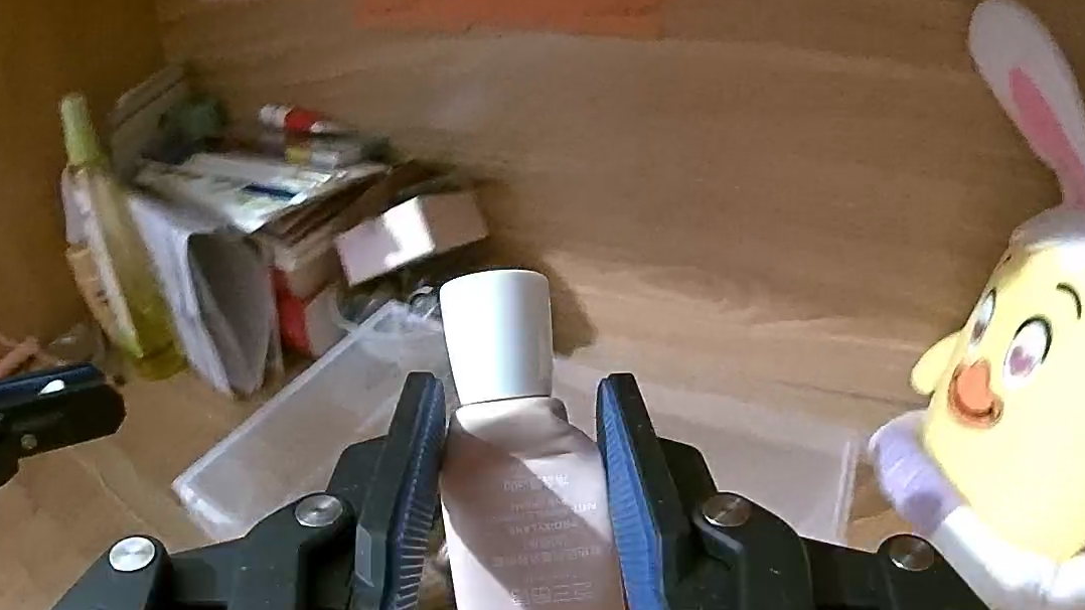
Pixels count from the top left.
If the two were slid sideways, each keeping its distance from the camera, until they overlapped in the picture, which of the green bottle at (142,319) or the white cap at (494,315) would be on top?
The white cap.
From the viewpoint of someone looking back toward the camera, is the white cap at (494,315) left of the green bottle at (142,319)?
Yes.
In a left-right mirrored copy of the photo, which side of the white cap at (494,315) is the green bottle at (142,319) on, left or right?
Right.
